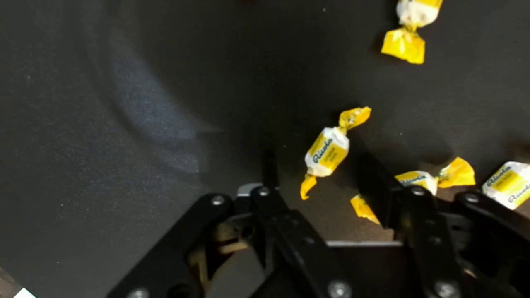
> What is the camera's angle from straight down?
19°
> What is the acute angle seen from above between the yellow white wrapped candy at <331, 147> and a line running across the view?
57°
